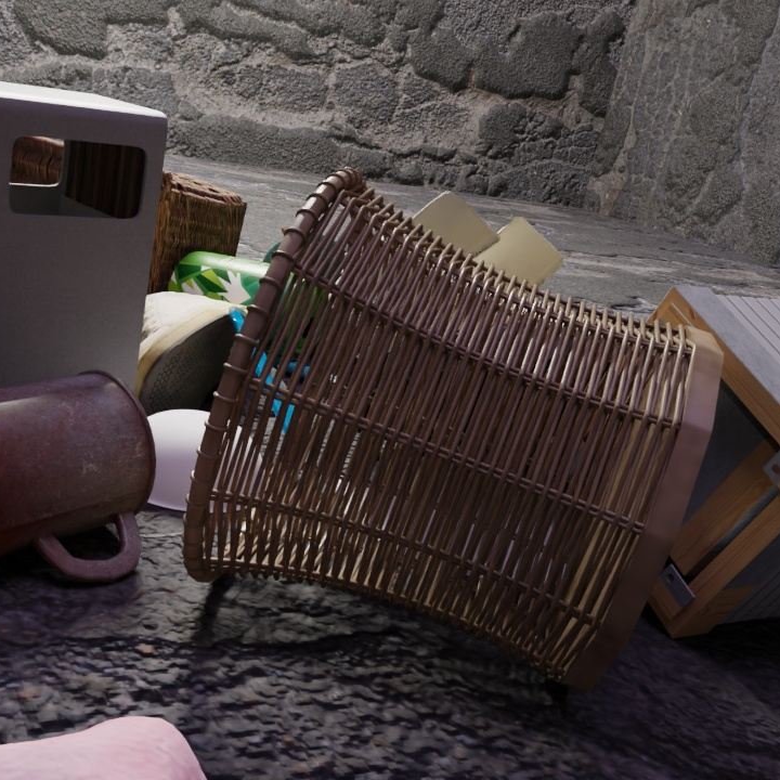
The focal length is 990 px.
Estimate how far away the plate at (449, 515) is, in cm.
68.4
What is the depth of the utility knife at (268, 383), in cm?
71.4
